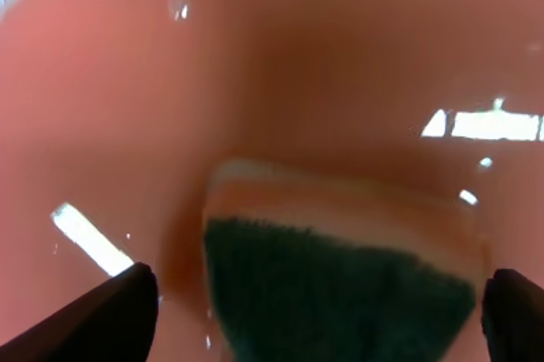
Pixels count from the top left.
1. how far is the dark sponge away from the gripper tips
2 cm
